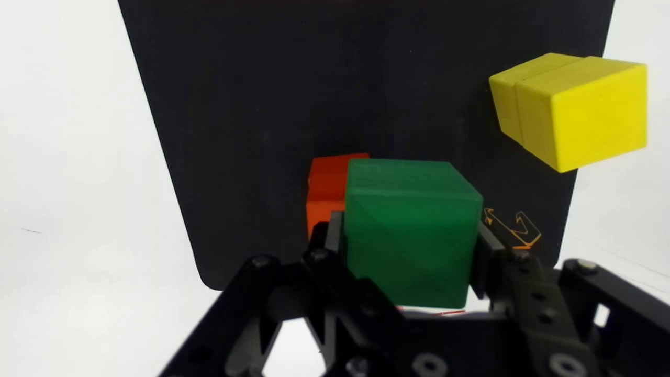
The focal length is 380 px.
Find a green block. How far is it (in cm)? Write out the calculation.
Position in the image: (412, 212)
Edge pixels: (344, 230), (476, 236)
Span in the image = √((476 − 344)² + (236 − 230)²) = 132 px
True span ≈ 5.1 cm
Distance = focal length × true span ÷ span in the image = 380 × 5.1 ÷ 132 = 14.7 cm
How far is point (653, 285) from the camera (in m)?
0.404
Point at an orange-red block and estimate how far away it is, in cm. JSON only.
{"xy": [326, 182], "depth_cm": 27.7}
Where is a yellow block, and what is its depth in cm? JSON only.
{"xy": [580, 100], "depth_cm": 21.2}
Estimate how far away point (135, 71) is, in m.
0.320
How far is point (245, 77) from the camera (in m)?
0.317
